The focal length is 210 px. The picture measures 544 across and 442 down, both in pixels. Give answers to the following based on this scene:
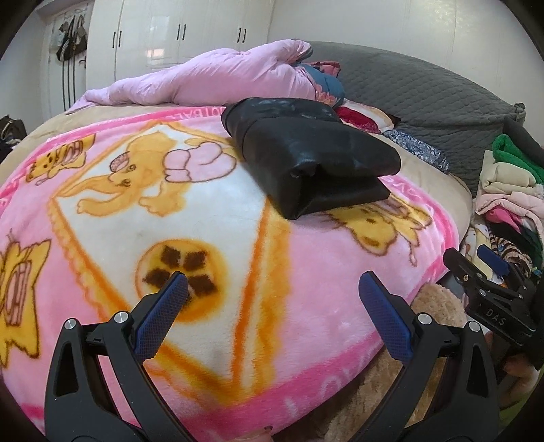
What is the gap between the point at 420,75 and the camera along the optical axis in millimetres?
827

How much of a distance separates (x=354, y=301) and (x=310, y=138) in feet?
0.661

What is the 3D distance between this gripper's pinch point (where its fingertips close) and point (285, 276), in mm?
65

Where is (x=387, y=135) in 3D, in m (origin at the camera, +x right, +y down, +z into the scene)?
(0.622, -0.438, 0.950)

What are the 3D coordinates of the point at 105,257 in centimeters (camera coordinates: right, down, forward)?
(-17.7, 4.4, 16.7)

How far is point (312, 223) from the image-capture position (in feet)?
0.859

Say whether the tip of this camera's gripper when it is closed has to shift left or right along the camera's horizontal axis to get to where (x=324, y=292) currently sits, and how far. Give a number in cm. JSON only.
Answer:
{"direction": "right", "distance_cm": 5.0}

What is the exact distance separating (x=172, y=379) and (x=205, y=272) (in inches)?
4.06

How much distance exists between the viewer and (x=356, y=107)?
1054 mm

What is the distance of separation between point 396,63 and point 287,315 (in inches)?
62.59

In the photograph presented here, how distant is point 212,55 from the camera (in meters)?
0.717

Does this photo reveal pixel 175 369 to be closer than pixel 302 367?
Yes

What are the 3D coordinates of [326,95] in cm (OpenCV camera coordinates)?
(30.0, -67.5, 99.3)

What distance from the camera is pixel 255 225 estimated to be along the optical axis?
24.5 cm

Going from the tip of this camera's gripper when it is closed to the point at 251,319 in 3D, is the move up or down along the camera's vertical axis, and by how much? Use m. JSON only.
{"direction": "down", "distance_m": 0.049}

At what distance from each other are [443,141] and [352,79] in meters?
0.813

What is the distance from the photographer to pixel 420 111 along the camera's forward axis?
89.2cm

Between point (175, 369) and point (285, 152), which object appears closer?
point (175, 369)

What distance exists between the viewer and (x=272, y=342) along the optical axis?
14.5cm

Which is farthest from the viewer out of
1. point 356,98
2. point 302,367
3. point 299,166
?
point 356,98

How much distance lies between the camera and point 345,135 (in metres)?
0.276

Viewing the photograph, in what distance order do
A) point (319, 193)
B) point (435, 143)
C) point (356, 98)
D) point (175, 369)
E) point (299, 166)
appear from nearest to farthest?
1. point (175, 369)
2. point (299, 166)
3. point (319, 193)
4. point (435, 143)
5. point (356, 98)

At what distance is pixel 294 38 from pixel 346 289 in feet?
8.838

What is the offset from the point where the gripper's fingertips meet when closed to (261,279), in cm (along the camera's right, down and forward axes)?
(-0.9, 2.2, 5.5)

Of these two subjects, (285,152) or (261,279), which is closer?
(261,279)

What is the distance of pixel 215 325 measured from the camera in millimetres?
147

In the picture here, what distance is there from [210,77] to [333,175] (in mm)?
782
